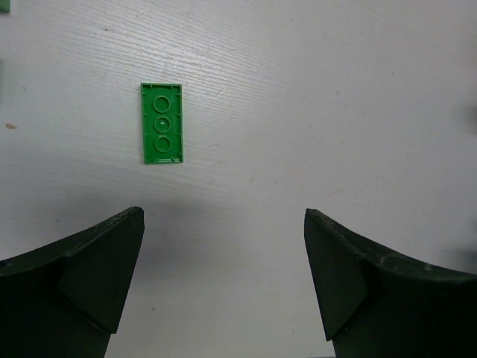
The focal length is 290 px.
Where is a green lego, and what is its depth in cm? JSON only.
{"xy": [161, 98], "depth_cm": 23.6}
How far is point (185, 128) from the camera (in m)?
0.253
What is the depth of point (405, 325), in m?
0.062
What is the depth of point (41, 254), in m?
0.085
